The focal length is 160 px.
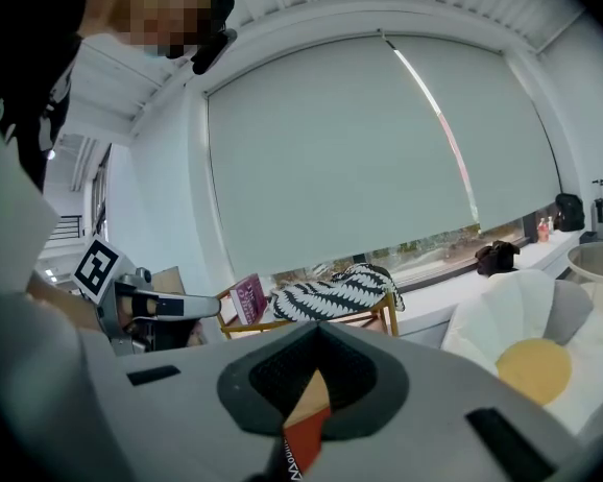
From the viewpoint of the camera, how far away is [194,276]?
101.4 cm

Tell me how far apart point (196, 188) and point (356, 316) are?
4.363ft

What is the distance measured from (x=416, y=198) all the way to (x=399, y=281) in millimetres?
589

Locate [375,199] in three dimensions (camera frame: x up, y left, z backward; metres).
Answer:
(0.241, -0.421, -0.835)

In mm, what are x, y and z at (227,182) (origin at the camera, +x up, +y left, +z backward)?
(433, 548, -1088)

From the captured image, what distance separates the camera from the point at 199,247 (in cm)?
96.3

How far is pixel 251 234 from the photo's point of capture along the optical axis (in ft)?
3.498

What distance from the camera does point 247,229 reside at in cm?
107.1

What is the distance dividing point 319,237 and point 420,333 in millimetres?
809

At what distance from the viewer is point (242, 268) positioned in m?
1.117

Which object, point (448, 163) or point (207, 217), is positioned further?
point (207, 217)

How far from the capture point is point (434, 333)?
24.27 inches

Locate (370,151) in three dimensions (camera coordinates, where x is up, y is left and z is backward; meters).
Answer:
(0.537, -0.403, -0.812)

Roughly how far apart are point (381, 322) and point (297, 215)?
2.459ft

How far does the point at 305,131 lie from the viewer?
0.902 m

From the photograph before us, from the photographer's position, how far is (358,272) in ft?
1.637

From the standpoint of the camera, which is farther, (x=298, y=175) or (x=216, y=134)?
(x=216, y=134)

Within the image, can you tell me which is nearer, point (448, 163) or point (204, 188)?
point (448, 163)

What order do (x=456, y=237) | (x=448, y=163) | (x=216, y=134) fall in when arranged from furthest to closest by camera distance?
1. (x=216, y=134)
2. (x=456, y=237)
3. (x=448, y=163)

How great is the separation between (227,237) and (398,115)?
56.63 inches

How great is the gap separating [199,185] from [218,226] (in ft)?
1.113

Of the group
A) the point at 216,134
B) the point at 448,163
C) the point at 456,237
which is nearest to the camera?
the point at 448,163

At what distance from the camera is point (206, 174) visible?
3.630ft
